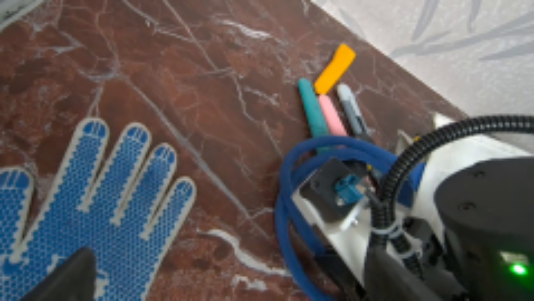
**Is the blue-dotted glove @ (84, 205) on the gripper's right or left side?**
Left!

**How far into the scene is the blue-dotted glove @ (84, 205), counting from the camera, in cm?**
22 cm or so.

